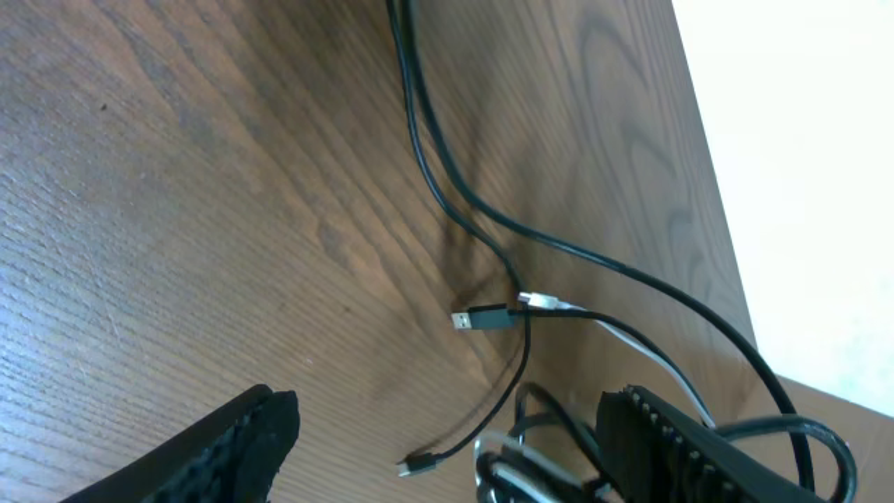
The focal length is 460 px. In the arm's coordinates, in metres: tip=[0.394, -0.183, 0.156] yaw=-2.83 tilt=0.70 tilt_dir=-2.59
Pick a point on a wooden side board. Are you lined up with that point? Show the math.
Wooden side board: pixel (233, 250)
Going straight down, the gripper lands at: (229, 240)
Offset right in the image ≈ 0.001 m
Offset up in the image ≈ -0.006 m
Image right, in the arm's axes = (cos(yaw), sin(yaw)) = (cos(-2.83), sin(-2.83)) = (-0.952, -0.307)
Image up, in the arm's axes = (-sin(yaw), cos(yaw)) = (0.307, -0.952)
Move = offset right * image right + offset up * image up = 0.001 * (-0.952, -0.307) + (-0.006) * (0.307, -0.952) = (-0.003, 0.005) m
Target = tip + move = (0.394, -0.183) + (-0.003, 0.005) = (0.391, -0.178) m
Length of the move = sqrt((-0.003)^2 + 0.005^2) = 0.006 m
Lined up (within 0.02 m)? 0.006 < 0.02, so yes
